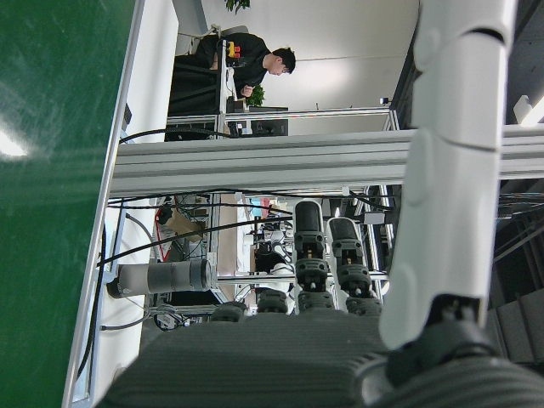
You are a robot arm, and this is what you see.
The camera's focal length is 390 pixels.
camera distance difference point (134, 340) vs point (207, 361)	949mm.
